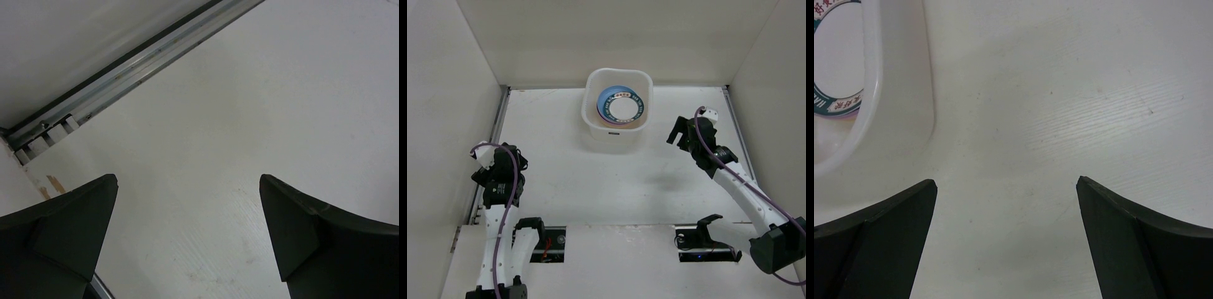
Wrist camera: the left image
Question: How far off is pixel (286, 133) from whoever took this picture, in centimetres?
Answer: 34.8 cm

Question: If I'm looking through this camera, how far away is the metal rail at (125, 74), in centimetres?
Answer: 34.6 cm

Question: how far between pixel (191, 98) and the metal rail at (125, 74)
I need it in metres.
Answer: 0.100 m

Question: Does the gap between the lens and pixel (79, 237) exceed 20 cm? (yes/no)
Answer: No

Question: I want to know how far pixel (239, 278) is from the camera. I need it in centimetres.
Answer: 31.8 cm

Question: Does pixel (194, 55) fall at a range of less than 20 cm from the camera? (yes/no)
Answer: No

